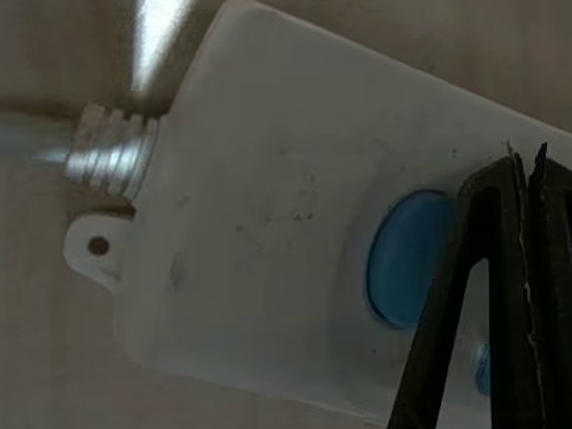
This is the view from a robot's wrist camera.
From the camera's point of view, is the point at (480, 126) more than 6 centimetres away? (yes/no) Yes.
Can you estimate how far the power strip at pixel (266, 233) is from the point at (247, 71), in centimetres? 2.6 centimetres.
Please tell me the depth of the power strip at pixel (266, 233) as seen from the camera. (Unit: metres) 0.141 metres.
